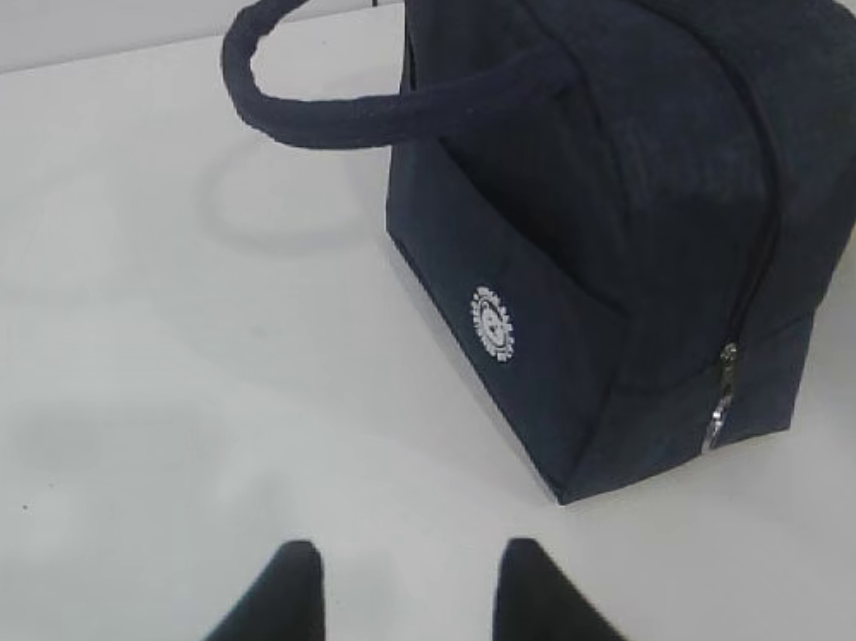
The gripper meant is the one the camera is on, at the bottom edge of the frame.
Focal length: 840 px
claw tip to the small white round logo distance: 10.9 in
